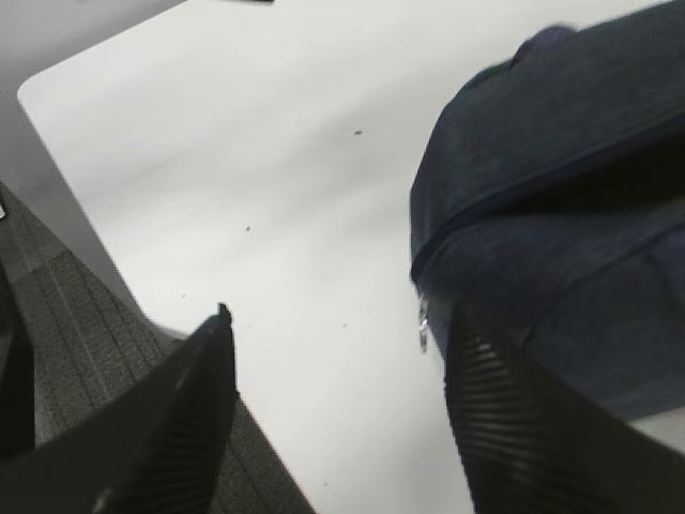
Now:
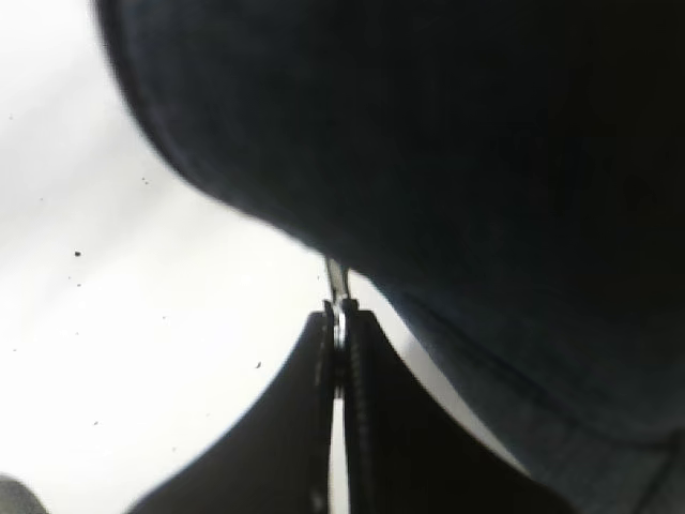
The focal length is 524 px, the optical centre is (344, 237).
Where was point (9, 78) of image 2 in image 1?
[206, 86]
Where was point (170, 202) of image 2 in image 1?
[308, 224]
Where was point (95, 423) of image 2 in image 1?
[247, 333]
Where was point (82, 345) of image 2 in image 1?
[244, 289]
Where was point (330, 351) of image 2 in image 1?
on the gripper
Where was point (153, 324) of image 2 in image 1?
[287, 292]
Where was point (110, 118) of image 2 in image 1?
[278, 151]
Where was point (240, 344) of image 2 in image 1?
[333, 320]
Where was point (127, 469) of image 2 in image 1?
[262, 361]
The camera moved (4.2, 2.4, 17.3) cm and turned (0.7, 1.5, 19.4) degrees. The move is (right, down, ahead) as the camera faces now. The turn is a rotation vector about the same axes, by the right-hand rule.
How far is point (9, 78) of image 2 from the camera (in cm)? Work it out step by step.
In image 1: (206, 86)
Lens distortion: small
With the camera's turn undone = (206, 86) rotated by (-0.7, -1.5, -19.4) degrees = (150, 148)
Shift in x = 150 - 9 = 141 px
Pixels from centre = 150 - 344 = -194 px
Depth = (focal length × move right - pixels from centre × move ahead) / shift = (524 × 4.2 - (-194) × 17.3) / 141 = (2200.8 - (-3356.2)) / 141 = 5557 / 141 = 39.4 cm
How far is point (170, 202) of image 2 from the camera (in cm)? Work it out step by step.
In image 1: (308, 224)
Lens distortion: small
With the camera's turn undone = (308, 224) rotated by (-0.7, -1.5, -19.4) degrees = (293, 245)
Shift in x = 293 - 170 = 123 px
Pixels from centre = 293 - 344 = -51 px
Depth = (focal length × move right - pixels from centre × move ahead) / shift = (524 × 4.2 - (-51) × 17.3) / 123 = (2200.8 - (-882.3)) / 123 = 3083.1 / 123 = 25.1 cm
